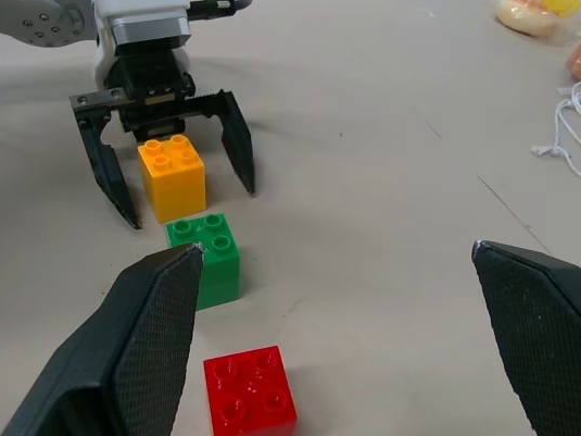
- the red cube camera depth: 164 mm.
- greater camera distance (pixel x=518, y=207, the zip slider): Not in this picture.
